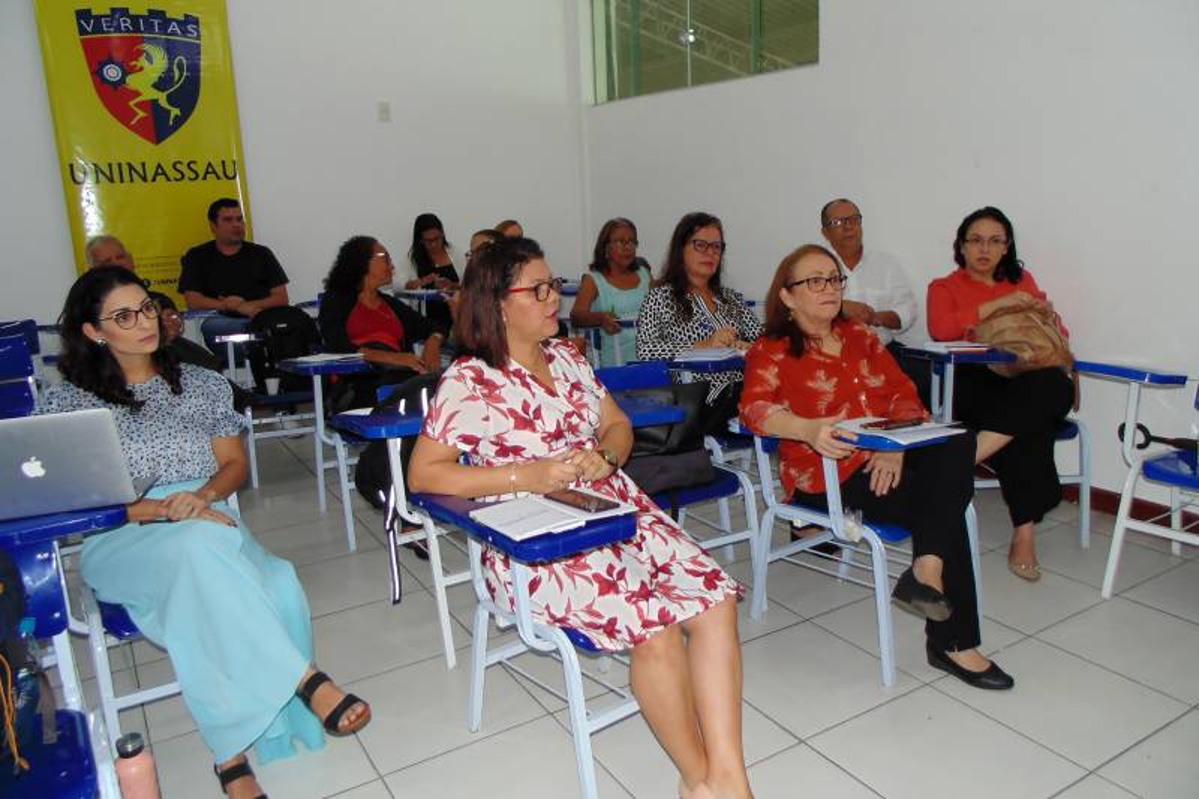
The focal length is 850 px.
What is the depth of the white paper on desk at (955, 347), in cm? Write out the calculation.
Edge pixels: (922, 347), (988, 348)
True size ≈ 25.0 cm
Size in the image = √((988 − 922)² + (348 − 347)²) = 66 px
Distance = focal length × true size ÷ size in the image = 850 × 25.0 ÷ 66 = 322.0 cm
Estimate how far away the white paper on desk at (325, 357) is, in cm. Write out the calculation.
Edge pixels: (288, 360), (362, 358)
True size ≈ 30.9 cm
Size in the image = √((362 − 288)² + (360 − 358)²) = 74 px
Distance = focal length × true size ÷ size in the image = 850 × 30.9 ÷ 74 = 354.9 cm
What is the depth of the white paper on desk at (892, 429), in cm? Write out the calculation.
Edge pixels: (836, 425), (965, 432)
True size ≈ 31.8 cm
Size in the image = √((965 − 836)² + (432 − 425)²) = 129 px
Distance = focal length × true size ÷ size in the image = 850 × 31.8 ÷ 129 = 209.5 cm
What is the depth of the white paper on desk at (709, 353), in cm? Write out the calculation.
Edge pixels: (675, 355), (744, 353)
True size ≈ 24.9 cm
Size in the image = √((744 − 675)² + (355 − 353)²) = 69 px
Distance = focal length × true size ÷ size in the image = 850 × 24.9 ÷ 69 = 306.7 cm
